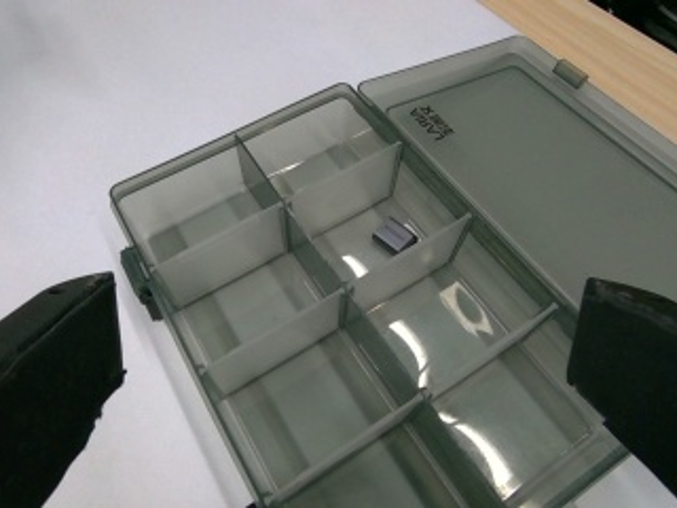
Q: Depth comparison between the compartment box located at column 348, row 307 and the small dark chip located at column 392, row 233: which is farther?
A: The small dark chip
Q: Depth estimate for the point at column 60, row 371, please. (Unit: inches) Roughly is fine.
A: Approximately 2 inches
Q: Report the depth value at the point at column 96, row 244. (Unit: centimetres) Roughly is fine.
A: Approximately 23 centimetres
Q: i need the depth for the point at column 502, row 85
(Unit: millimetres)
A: Approximately 285 millimetres
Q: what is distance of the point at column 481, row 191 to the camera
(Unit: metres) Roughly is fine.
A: Approximately 0.25 metres
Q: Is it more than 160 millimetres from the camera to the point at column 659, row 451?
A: No
